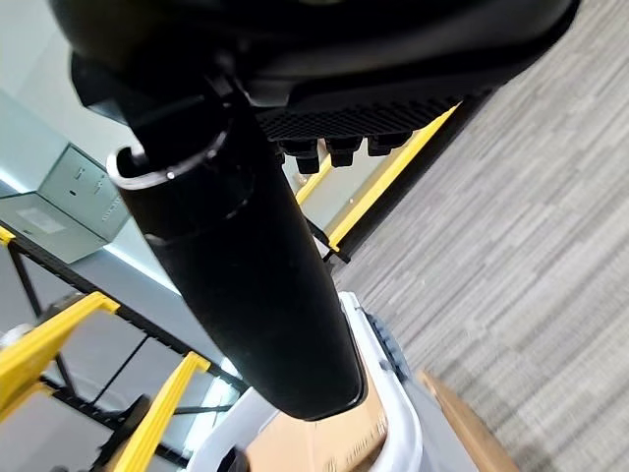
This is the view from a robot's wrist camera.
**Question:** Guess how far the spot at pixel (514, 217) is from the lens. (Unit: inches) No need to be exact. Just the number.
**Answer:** 42

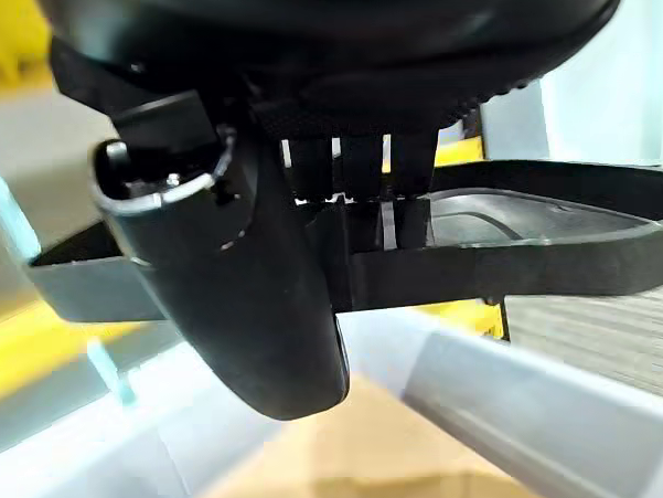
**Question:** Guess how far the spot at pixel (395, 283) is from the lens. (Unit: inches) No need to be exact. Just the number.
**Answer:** 4

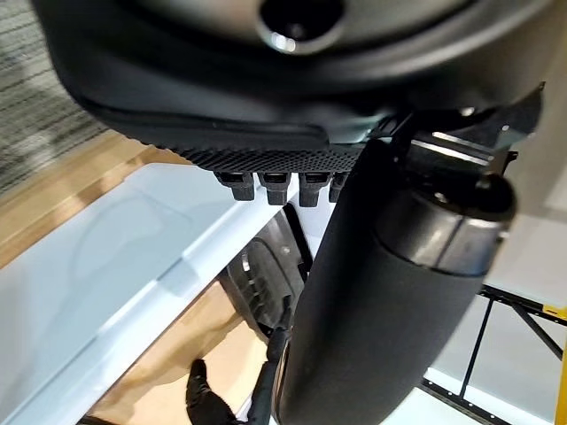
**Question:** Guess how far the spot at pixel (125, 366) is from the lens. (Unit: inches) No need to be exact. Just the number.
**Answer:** 7

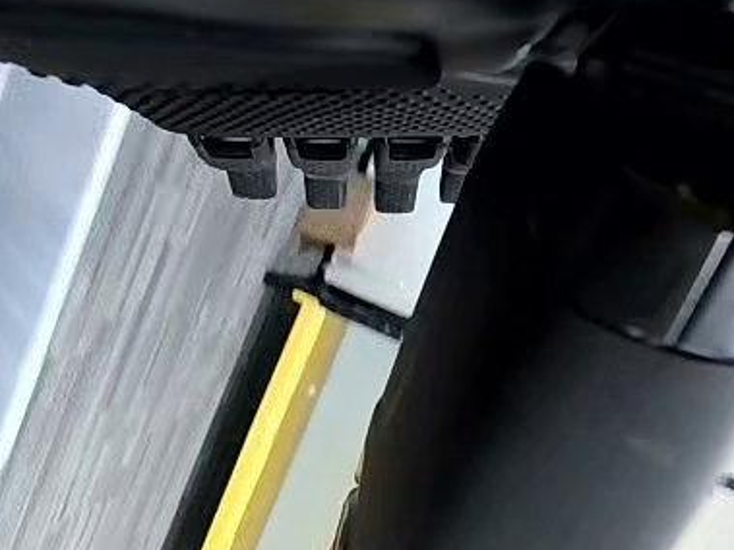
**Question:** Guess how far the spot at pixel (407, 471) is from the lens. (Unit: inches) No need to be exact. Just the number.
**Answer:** 3

